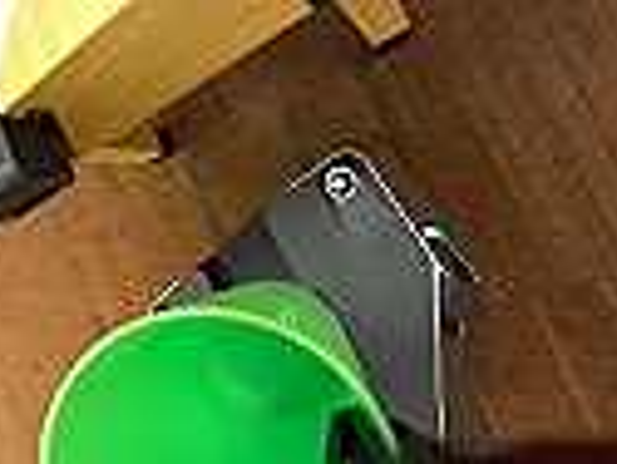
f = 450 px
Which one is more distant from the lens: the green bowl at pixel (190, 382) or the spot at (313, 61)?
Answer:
Farther: the spot at (313, 61)
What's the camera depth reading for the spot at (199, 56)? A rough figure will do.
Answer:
I'd estimate 38 cm.
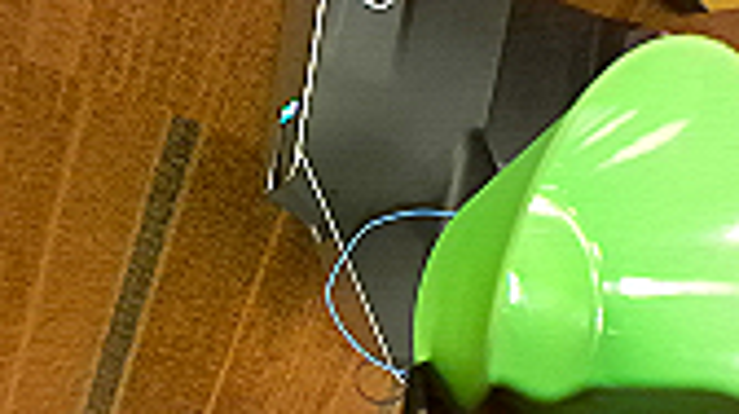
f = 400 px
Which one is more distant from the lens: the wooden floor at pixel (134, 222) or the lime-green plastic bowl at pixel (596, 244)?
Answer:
Farther: the wooden floor
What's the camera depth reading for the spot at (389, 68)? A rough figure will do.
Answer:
I'd estimate 45 cm.
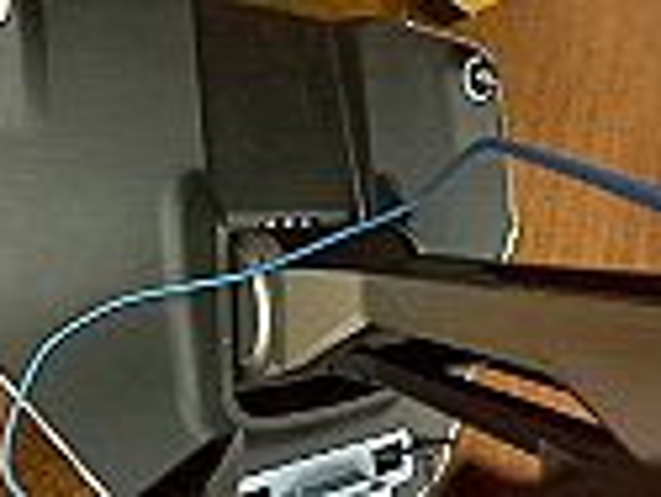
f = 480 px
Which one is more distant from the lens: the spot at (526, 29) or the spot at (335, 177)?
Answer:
Farther: the spot at (526, 29)
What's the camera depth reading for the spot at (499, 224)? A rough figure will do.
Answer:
I'd estimate 65 cm.
